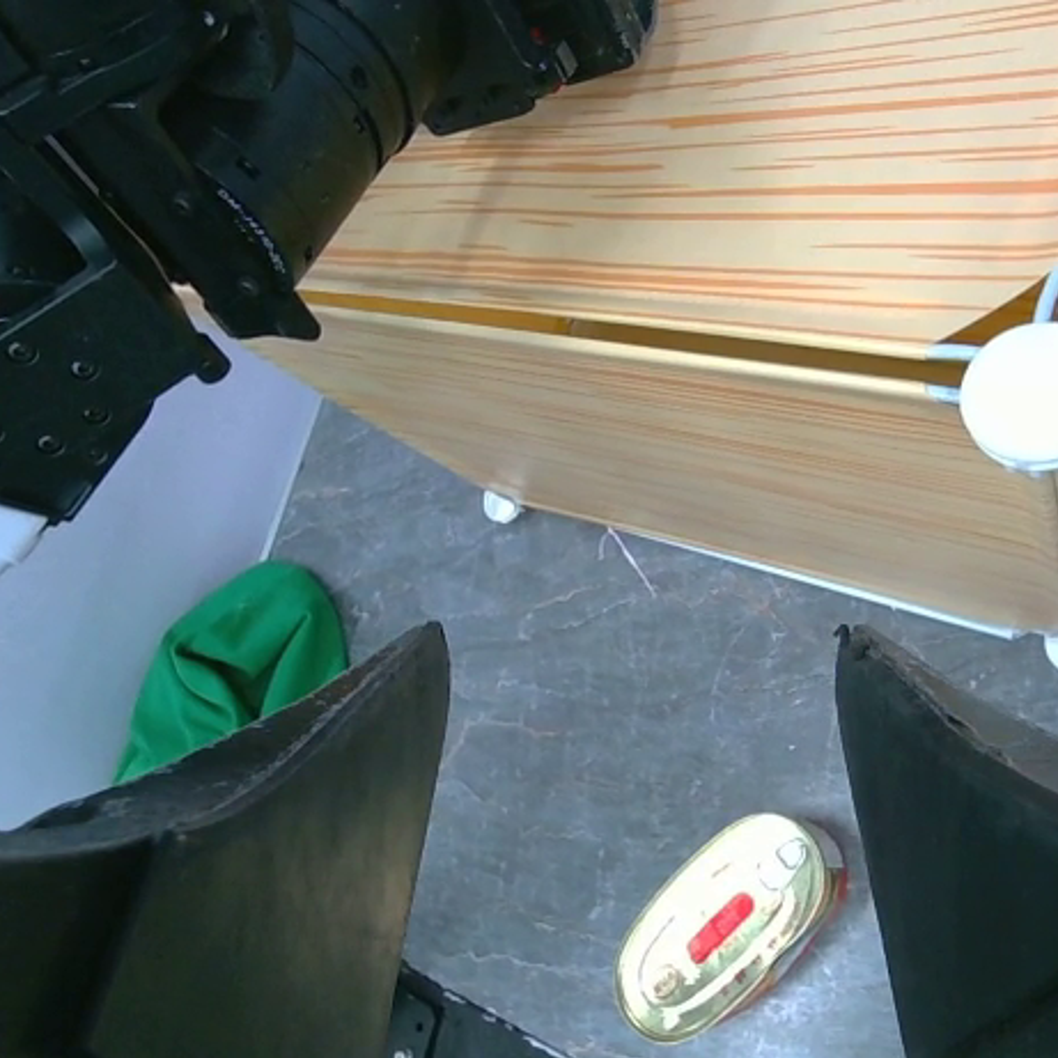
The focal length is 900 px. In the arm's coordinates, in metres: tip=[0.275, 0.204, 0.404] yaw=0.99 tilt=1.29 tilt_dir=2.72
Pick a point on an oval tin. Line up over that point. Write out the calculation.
Oval tin: pixel (733, 919)
Spot straight below the gripper: (993, 818)
Gap right in the picture: about -0.135 m
Gap up in the picture: about -0.050 m
Picture right, in the arm's axes = (cos(yaw), sin(yaw)) = (cos(0.99), sin(0.99)) = (0.549, 0.836)
Picture up, in the arm's axes = (-sin(yaw), cos(yaw)) = (-0.836, 0.549)
Move = gap right * picture right + gap up * picture up = -0.135 * (0.549, 0.836) + (-0.050) * (-0.836, 0.549) = (-0.032, -0.140) m
Target = tip + move = (0.275, 0.204) + (-0.032, -0.140) = (0.243, 0.064) m
Distance to move = sqrt((-0.032)^2 + (-0.140)^2) = 0.144 m
Lined up already (within 0.02 m)? 0.144 >= 0.02, so no
